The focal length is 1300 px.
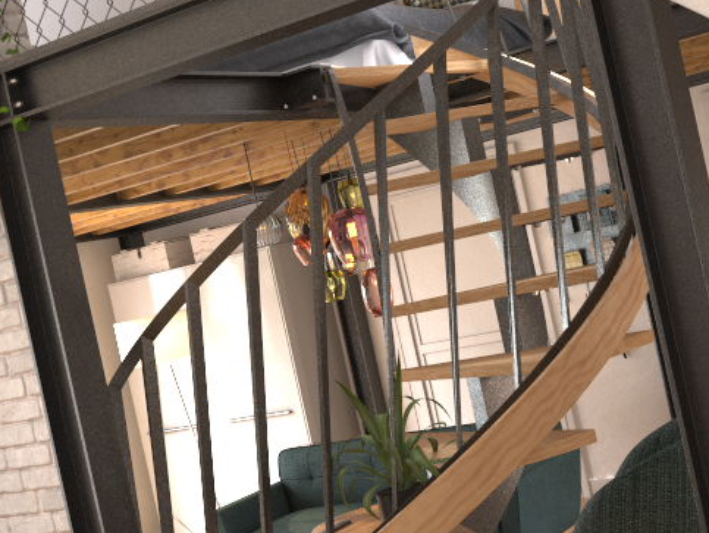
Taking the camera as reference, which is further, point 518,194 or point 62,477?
point 518,194

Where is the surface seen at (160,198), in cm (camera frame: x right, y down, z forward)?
(-111, -39, 751)

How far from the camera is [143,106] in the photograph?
4300 millimetres

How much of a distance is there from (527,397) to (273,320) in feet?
16.7

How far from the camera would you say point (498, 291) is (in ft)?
14.5

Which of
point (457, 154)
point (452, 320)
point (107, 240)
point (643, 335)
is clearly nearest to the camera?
point (452, 320)

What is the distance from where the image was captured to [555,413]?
3.76 metres

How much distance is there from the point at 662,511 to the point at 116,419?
1849 mm

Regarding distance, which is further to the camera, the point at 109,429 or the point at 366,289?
the point at 366,289

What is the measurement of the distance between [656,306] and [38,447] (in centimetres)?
208

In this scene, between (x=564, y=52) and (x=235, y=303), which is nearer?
(x=564, y=52)

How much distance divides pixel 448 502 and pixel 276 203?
98 cm

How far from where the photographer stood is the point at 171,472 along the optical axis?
30.8 ft

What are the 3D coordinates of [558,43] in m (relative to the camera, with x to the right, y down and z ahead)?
(0.81, -0.88, 5.11)

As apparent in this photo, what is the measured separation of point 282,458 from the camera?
25.3 feet

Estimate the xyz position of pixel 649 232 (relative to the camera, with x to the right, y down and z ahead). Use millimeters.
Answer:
(641, -73, 2798)

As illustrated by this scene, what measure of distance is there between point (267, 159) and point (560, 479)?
2.22m

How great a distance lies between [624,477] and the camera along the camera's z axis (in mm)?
4462

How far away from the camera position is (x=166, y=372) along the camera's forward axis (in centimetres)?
931

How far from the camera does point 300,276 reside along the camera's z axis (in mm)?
8898

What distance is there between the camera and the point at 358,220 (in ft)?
19.3

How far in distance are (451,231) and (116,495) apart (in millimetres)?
1238

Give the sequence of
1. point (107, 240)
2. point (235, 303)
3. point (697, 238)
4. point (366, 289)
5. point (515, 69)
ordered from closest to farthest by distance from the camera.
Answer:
point (697, 238) < point (515, 69) < point (366, 289) < point (235, 303) < point (107, 240)
